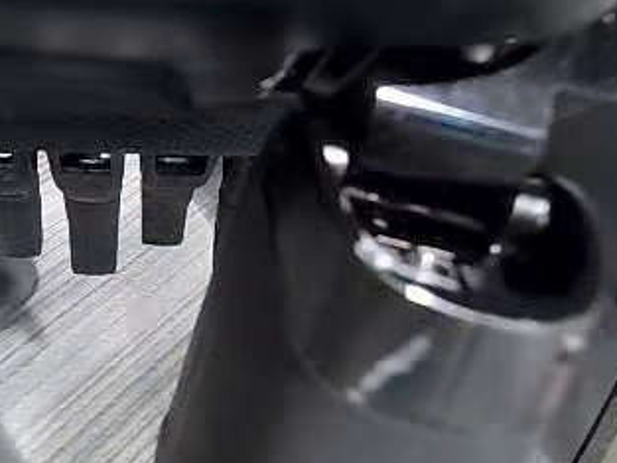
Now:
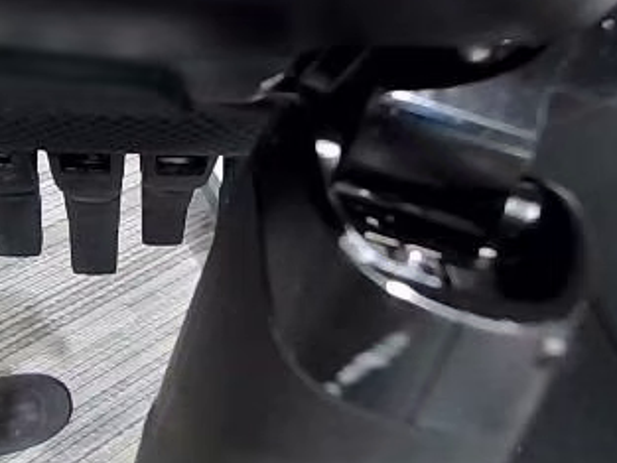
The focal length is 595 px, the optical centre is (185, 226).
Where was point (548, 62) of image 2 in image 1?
on the gripper
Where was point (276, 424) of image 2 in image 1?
on the gripper
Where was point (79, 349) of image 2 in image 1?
hidden
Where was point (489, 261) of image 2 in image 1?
on the gripper
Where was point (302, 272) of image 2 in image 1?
on the gripper
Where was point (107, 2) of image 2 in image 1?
on the gripper
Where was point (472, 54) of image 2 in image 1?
on the gripper
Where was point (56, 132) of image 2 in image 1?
on the gripper
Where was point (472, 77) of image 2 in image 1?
on the gripper
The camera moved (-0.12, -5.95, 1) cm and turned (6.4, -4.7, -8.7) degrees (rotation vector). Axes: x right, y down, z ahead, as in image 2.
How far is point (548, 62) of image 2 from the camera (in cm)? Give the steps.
Same point in image 1: it moves with the camera, so can't triangulate
Estimated depth ≈ 6.5 cm
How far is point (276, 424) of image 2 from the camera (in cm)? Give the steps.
Same point in image 1: it moves with the camera, so can't triangulate
Estimated depth ≈ 7.4 cm
